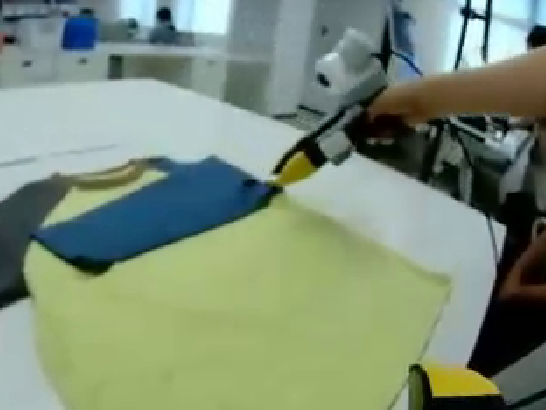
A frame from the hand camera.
<question>Give the depth of point column 349, row 368 relative to the camera. (Unit: centimeters)</question>
<answer>24.9 cm</answer>
<question>Need depth of point column 387, row 51 from the camera. (Unit: centimeters)</question>
<answer>89.2 cm</answer>
<question>Say which is more distant from the camera: point column 163, row 298 or point column 401, row 116.</question>
<answer>Point column 401, row 116</answer>
<question>Guess how far point column 205, row 65 is from the lens. (Unit: centimeters)</question>
<answer>305.2 cm</answer>
<question>I'd like to know the distance between point column 349, row 368 and point column 53, row 386. (Unit: centimeters)</question>
<answer>20.0 cm</answer>
